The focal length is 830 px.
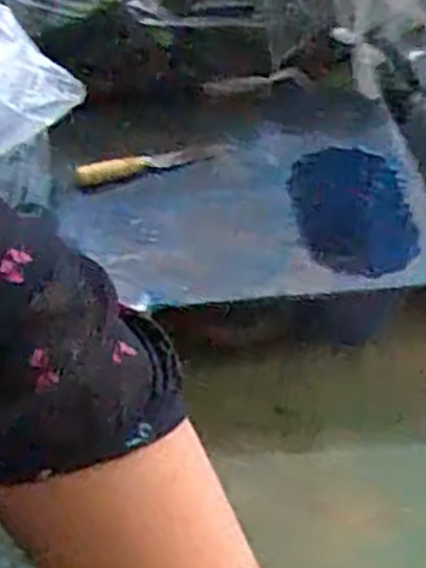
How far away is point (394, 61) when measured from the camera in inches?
40.76

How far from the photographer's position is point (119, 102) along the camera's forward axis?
1079 millimetres

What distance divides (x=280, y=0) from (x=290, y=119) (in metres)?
0.147

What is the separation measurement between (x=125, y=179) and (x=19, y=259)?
0.662m

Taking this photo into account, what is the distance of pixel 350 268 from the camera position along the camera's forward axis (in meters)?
0.914

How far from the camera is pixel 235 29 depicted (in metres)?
1.014

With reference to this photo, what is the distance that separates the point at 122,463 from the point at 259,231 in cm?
64.3

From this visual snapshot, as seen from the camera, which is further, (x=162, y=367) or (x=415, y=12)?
(x=415, y=12)

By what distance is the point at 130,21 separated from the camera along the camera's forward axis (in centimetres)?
97.7

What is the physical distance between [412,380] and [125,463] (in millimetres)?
694

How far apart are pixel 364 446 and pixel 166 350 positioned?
60.5 cm

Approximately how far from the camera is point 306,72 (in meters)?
1.037

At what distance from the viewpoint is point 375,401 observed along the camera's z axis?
3.098ft

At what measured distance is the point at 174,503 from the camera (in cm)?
31.8

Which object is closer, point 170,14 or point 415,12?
point 170,14

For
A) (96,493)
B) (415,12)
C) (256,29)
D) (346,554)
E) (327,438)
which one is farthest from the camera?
(415,12)

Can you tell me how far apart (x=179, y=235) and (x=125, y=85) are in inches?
10.65

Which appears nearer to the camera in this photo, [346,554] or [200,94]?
[346,554]

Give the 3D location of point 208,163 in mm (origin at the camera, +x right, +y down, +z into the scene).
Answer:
(-5, -147, 1013)

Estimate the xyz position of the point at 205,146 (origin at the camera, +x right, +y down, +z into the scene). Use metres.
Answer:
(-0.008, -0.169, 1.020)

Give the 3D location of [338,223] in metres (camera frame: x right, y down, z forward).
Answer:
(0.142, -0.070, 0.964)

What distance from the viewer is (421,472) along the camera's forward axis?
88.8cm

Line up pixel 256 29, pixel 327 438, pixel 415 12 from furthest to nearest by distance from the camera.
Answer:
pixel 415 12 → pixel 256 29 → pixel 327 438
